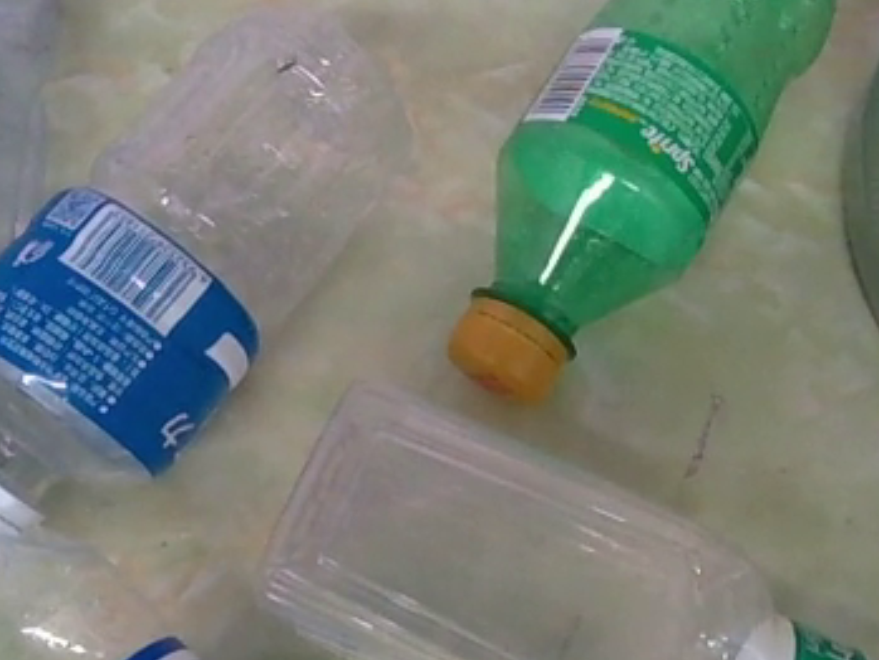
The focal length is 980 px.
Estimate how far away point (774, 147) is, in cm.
31.2
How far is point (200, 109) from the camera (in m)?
0.240
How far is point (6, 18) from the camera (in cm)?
28.4
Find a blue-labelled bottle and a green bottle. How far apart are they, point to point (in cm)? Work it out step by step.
Blue-labelled bottle: at (129, 308), depth ≈ 22.2 cm
Green bottle: at (628, 154), depth ≈ 24.5 cm
Offset across the image ≈ 12.4 cm
Depth offset = 24.5 - 22.2 = 2.3 cm
Straight-line distance = √(offset across the image² + depth offset²) = √(12.4² + 2.3²) = 12.6 cm
